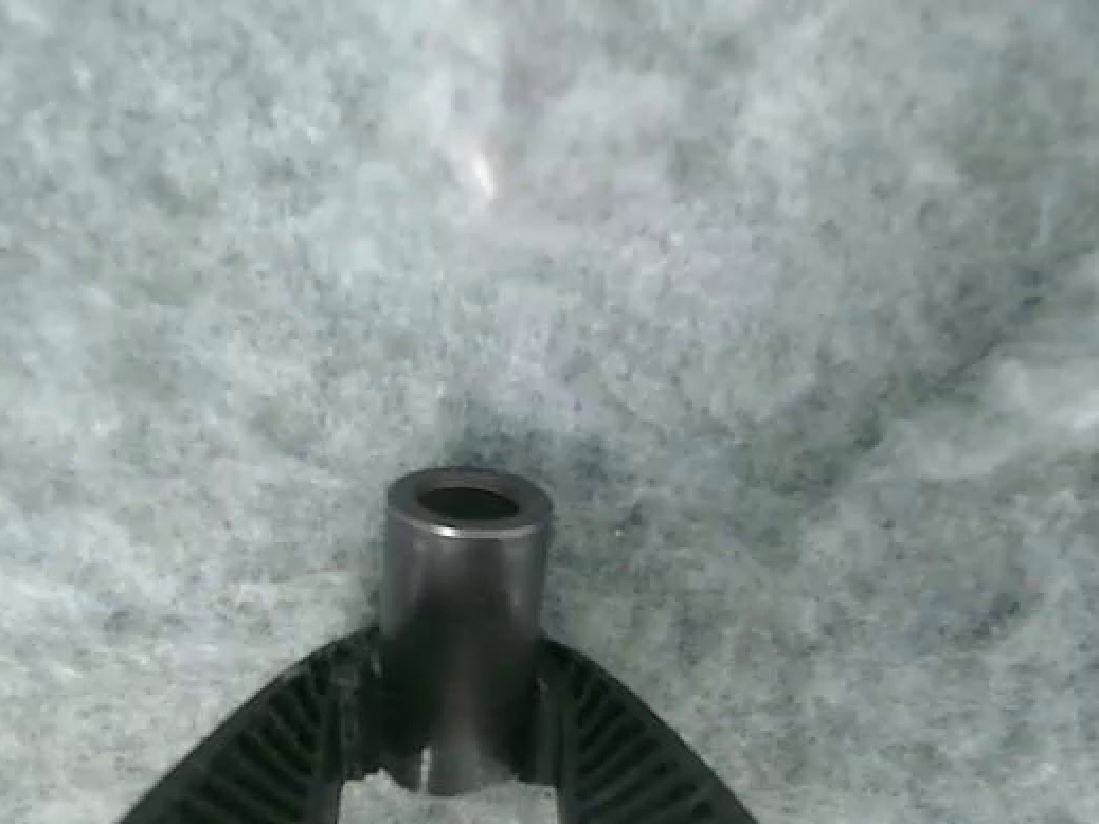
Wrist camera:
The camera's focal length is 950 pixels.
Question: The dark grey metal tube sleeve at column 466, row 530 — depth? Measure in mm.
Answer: 98 mm

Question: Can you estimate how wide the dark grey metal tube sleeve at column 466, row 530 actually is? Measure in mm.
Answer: 18 mm

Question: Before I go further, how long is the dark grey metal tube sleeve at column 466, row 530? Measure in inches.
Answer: 1.5 in

